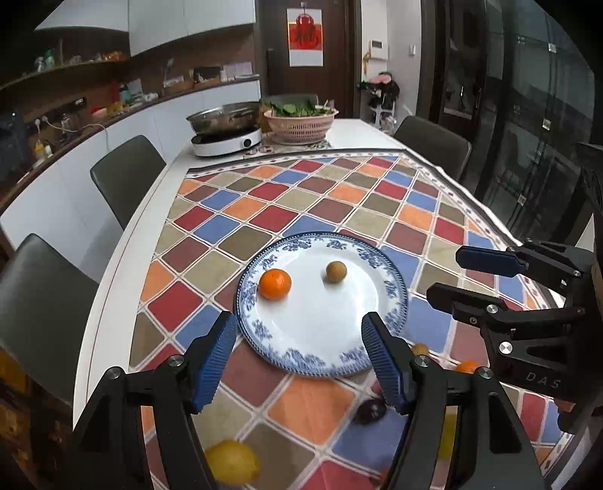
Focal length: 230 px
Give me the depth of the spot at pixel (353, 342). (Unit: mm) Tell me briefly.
Roughly 240 mm from the viewpoint.
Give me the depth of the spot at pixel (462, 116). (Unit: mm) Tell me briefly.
Roughly 1472 mm from the viewpoint.
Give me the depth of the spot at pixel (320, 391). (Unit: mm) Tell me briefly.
Roughly 208 mm from the viewpoint.
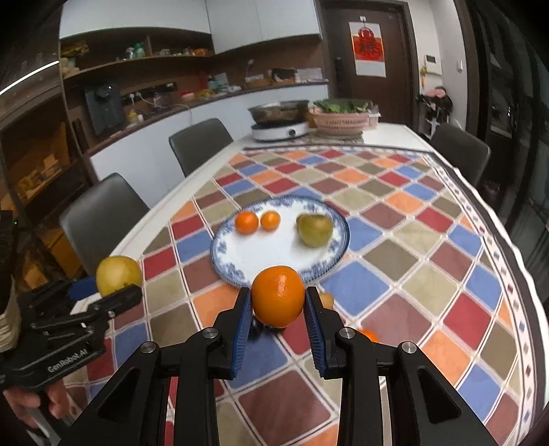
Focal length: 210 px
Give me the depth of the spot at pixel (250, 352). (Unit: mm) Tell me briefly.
Roughly 203 mm from the viewpoint.
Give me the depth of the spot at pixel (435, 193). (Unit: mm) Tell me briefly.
Roughly 375 mm from the viewpoint.
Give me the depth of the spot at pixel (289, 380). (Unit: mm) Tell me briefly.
Roughly 174 mm from the viewpoint.
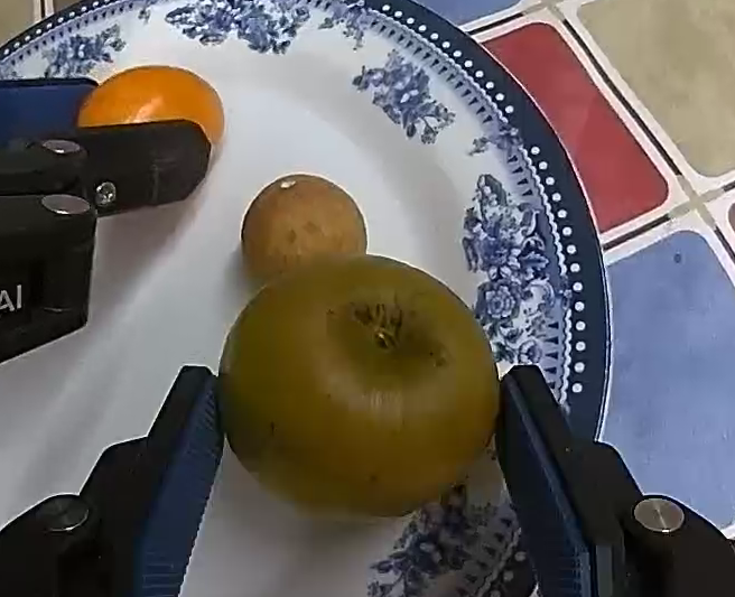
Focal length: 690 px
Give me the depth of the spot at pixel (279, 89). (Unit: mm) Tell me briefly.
Roughly 179 mm from the viewpoint.
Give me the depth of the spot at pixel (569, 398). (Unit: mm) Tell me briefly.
Roughly 130 mm from the viewpoint.
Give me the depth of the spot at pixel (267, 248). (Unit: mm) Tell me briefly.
Roughly 143 mm from the viewpoint.
